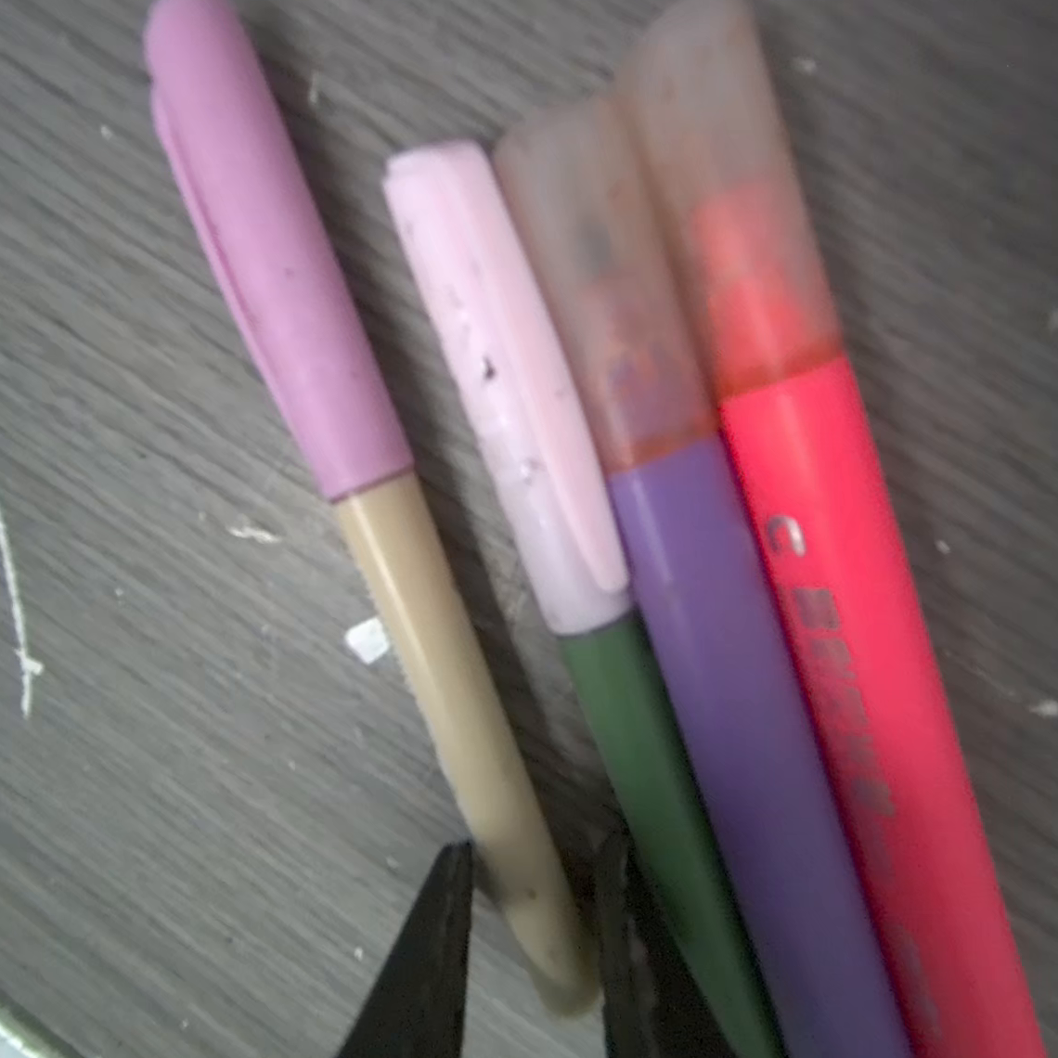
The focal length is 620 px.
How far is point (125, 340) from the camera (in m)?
0.096
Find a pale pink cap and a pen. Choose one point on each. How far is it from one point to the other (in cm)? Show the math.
Pale pink cap: at (461, 244), depth ≈ 7.1 cm
Pen: at (709, 132), depth ≈ 6.6 cm
Difference across the image ≈ 2.9 cm
Depth difference = 7.1 − 6.6 = 0.5 cm
Total distance = √(difference across the image² + depth difference²) = √(2.9² + 0.5²) = 2.9 cm
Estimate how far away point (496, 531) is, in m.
0.091
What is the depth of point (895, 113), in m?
0.071
